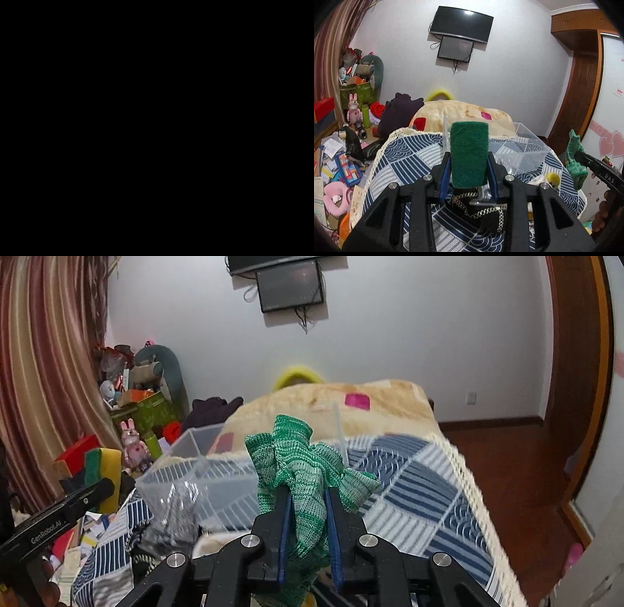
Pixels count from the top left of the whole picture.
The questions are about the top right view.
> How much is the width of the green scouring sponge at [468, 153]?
Probably around 0.032 m.
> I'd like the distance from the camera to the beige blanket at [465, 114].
Maybe 0.760 m.
